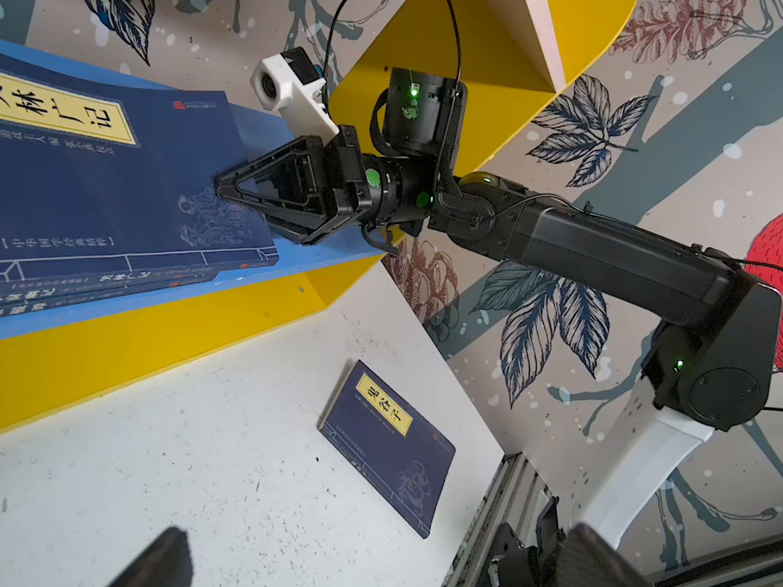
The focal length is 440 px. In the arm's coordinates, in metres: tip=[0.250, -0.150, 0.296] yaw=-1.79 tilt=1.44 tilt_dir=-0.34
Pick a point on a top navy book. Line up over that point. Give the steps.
Top navy book: pixel (67, 170)
Where the gripper would land: below the picture
Offset right in the picture: about -0.125 m
Offset up in the picture: about 0.184 m
Picture right, in the arm's axes = (cos(yaw), sin(yaw)) = (cos(-1.79), sin(-1.79)) = (-0.217, -0.976)
Picture up, in the arm's axes = (-sin(yaw), cos(yaw)) = (0.976, -0.217)
Move = offset right * picture right + offset up * picture up = -0.125 * (-0.217, -0.976) + 0.184 * (0.976, -0.217) = (0.207, 0.082) m
Goal = tip + move = (0.250, -0.150) + (0.207, 0.082) = (0.457, -0.068) m
Length of the move = sqrt(0.207^2 + 0.082^2) = 0.223 m
Lined up already (within 0.02 m)? 0.223 >= 0.02, so no
